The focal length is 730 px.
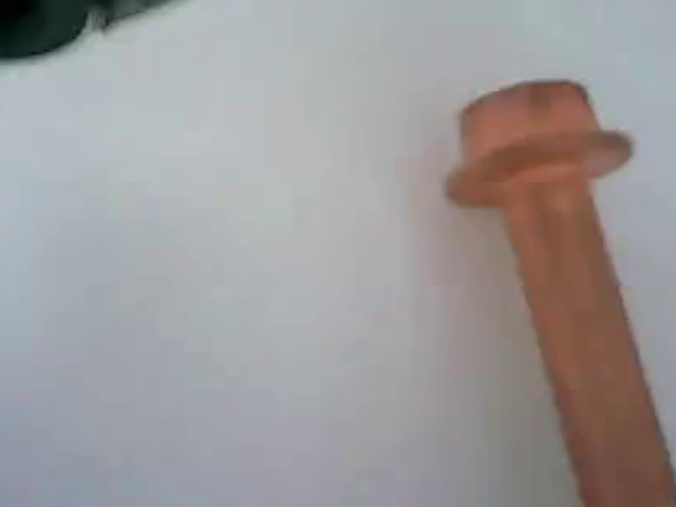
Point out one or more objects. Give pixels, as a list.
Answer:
- bolt (577, 332)

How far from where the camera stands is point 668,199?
0.593 ft

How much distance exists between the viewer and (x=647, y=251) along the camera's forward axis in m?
0.186

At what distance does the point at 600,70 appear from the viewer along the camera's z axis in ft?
0.558

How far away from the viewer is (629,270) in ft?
0.616

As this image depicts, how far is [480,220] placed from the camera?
18.3 centimetres

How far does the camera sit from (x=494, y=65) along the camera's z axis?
0.170 metres
